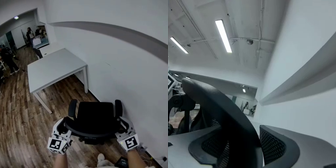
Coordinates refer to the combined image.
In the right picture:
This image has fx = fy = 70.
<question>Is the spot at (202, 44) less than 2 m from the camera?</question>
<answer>No.</answer>
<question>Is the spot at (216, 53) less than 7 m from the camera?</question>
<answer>Yes.</answer>
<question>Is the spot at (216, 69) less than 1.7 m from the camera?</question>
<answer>No.</answer>
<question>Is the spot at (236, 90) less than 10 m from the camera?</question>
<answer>Yes.</answer>
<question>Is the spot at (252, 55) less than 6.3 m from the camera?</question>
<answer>Yes.</answer>
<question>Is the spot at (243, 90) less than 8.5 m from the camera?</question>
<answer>Yes.</answer>
